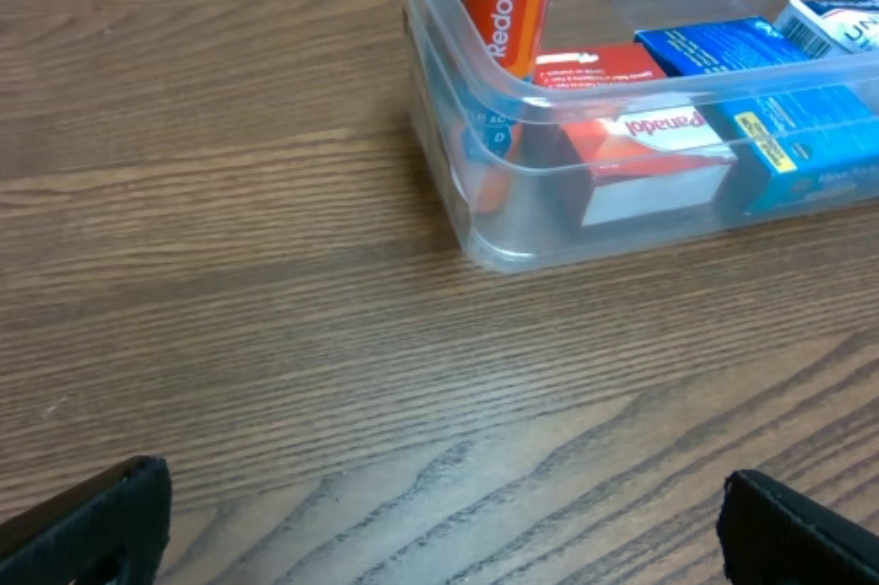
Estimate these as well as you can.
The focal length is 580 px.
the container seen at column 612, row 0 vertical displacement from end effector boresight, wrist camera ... Up by 7.5 cm.
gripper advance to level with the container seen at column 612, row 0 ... 34.8 cm.
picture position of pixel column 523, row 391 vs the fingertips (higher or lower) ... Higher.
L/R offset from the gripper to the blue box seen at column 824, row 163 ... Right by 16.7 cm.
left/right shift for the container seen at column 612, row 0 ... Right by 11.1 cm.
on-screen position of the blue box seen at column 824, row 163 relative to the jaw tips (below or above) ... Above.
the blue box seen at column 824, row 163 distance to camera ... 24.8 cm.
